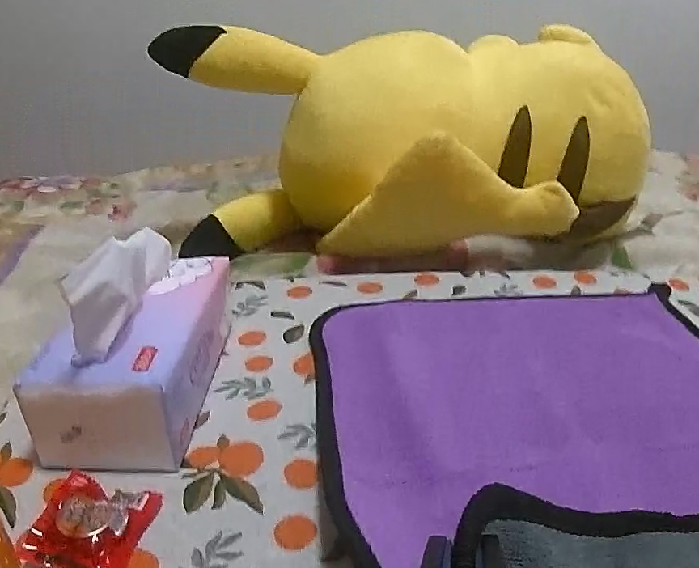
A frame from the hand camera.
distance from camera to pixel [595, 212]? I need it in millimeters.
roughly 576 mm
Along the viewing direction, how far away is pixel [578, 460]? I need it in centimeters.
roughly 28.9 cm
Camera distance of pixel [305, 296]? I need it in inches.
roughly 19.0 in
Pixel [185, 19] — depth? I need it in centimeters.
roughly 147.8 cm
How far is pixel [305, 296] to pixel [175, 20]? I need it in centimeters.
roughly 131.4 cm
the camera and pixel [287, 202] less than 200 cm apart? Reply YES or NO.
YES
